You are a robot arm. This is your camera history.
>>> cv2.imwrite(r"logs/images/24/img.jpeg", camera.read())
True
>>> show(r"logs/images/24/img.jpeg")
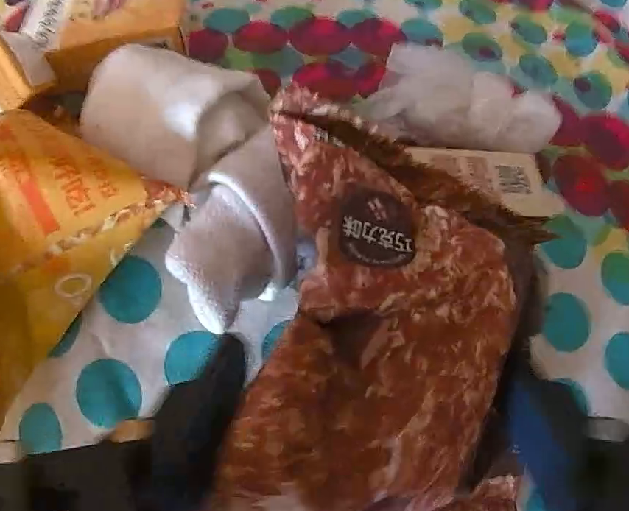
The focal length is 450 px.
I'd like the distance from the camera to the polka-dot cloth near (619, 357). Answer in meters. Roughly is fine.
0.15 meters
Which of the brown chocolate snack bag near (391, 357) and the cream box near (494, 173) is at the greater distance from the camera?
the cream box
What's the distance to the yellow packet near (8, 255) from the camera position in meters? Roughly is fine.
0.11 meters
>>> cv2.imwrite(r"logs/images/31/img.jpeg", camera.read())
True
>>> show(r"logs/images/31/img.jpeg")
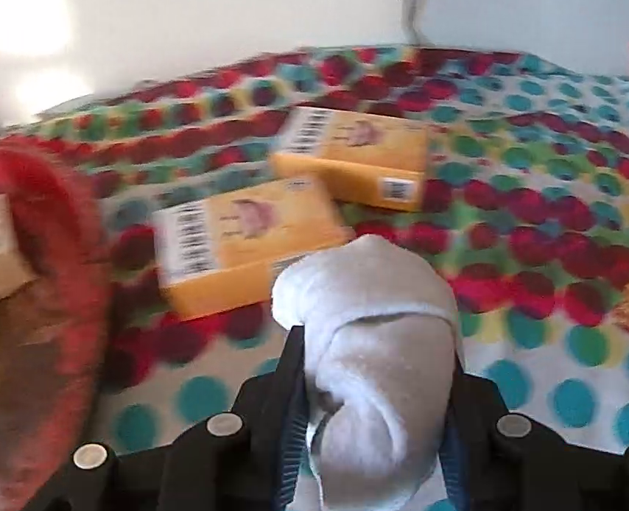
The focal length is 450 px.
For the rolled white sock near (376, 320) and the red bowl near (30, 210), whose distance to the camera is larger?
the red bowl
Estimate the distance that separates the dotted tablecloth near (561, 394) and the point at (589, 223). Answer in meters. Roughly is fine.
0.12 meters
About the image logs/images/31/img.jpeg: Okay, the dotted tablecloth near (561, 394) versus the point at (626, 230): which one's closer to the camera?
the dotted tablecloth near (561, 394)
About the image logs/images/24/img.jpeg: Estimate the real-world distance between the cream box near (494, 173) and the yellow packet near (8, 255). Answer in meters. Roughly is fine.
0.16 meters
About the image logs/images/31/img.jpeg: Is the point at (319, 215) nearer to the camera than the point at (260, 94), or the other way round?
the point at (319, 215)
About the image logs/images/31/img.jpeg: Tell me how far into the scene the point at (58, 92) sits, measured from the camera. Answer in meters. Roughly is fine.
0.32 meters
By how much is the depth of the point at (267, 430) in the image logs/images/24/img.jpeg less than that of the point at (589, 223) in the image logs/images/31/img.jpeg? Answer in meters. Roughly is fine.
0.15 meters
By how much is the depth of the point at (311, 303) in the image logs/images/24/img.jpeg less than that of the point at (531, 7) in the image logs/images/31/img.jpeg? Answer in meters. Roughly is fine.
0.21 meters
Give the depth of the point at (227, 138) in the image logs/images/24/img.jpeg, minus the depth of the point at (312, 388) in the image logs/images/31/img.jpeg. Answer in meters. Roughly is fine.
0.04 meters
